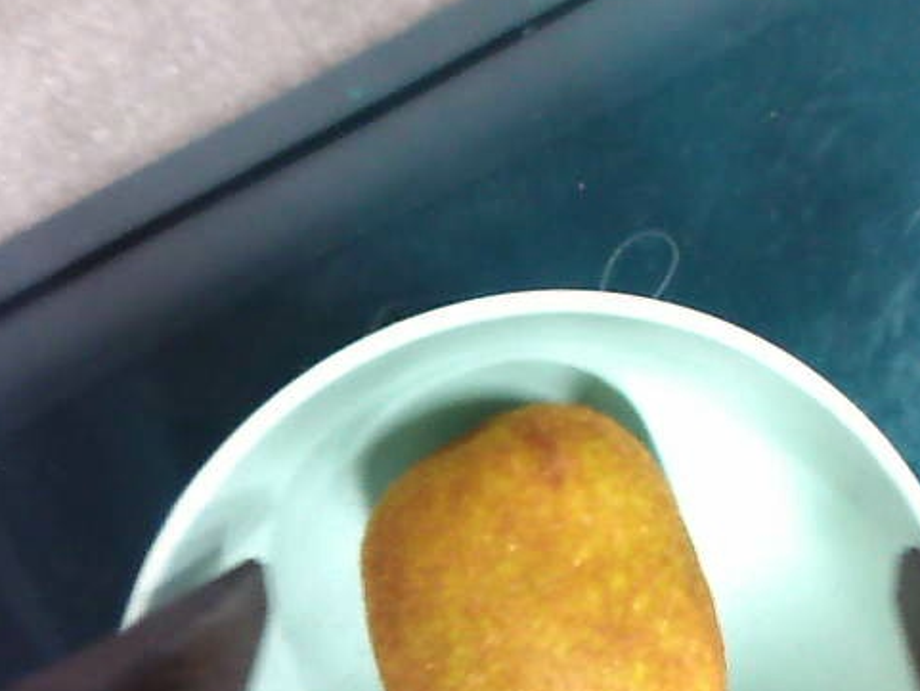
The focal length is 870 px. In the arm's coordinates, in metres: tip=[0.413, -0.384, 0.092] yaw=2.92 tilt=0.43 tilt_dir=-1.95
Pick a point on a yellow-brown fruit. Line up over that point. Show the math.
Yellow-brown fruit: pixel (544, 611)
Going straight down, the gripper lands at: (587, 564)
Offset right in the image ≈ -0.006 m
Offset up in the image ≈ -0.008 m
Image right, in the arm's axes = (cos(yaw), sin(yaw)) = (cos(2.92), sin(2.92)) = (-0.976, 0.220)
Image up, in the arm's axes = (-sin(yaw), cos(yaw)) = (-0.220, -0.976)
Move = offset right * image right + offset up * image up = -0.006 * (-0.976, 0.220) + (-0.008) * (-0.220, -0.976) = (0.008, 0.006) m
Goal = tip + move = (0.413, -0.384) + (0.008, 0.006) = (0.421, -0.378) m
Distance to move = sqrt(0.008^2 + 0.006^2) = 0.010 m
Lined up before the move (within 0.02 m)? 0.010 < 0.02, so yes
